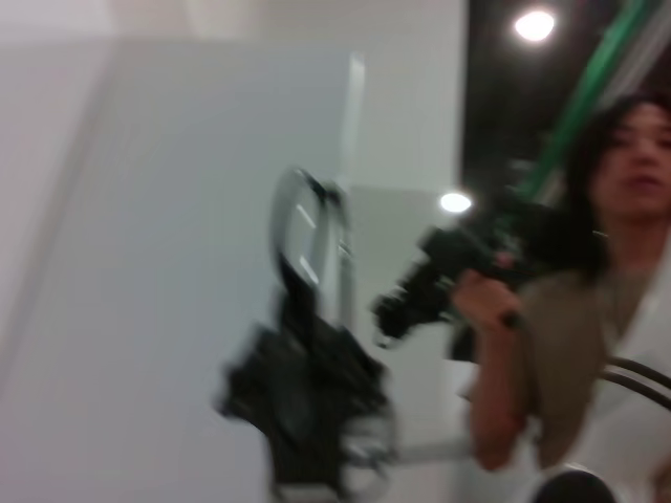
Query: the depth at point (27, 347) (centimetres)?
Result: Its depth is about 78.5 centimetres.
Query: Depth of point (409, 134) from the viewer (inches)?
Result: About 80.2 inches.
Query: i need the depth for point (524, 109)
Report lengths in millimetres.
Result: It's roughly 3978 millimetres from the lens.
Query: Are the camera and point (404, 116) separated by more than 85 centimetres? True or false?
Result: True
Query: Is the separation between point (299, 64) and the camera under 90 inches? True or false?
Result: True
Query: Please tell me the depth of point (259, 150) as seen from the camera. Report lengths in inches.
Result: 35.8 inches or so.
